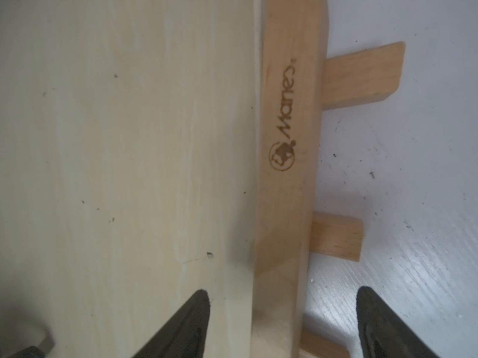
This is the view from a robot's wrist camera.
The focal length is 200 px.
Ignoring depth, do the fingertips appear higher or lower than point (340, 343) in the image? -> higher
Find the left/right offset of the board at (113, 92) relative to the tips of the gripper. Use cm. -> left by 12 centimetres
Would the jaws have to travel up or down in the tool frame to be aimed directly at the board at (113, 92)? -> up
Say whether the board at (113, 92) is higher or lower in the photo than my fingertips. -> higher
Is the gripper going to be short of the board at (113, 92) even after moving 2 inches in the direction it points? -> yes
